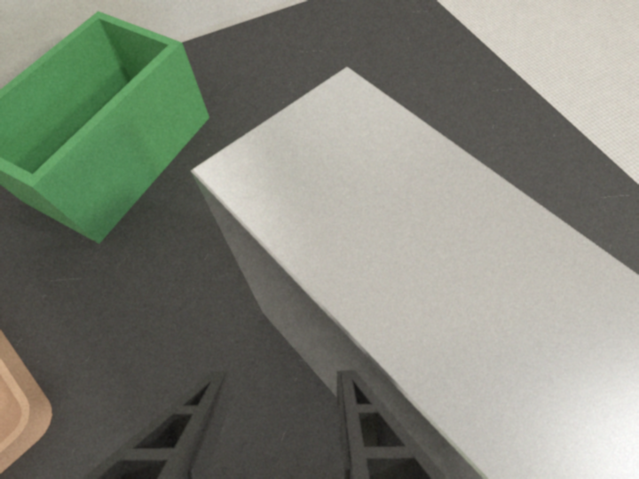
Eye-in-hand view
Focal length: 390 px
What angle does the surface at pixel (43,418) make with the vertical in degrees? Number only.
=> 0
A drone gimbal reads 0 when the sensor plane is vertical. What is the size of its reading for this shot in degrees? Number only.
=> 63
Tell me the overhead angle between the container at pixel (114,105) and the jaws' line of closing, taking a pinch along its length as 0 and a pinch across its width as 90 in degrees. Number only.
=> 62
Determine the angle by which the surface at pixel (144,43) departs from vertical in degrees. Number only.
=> 0
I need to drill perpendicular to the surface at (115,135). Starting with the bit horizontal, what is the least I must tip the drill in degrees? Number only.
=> 0
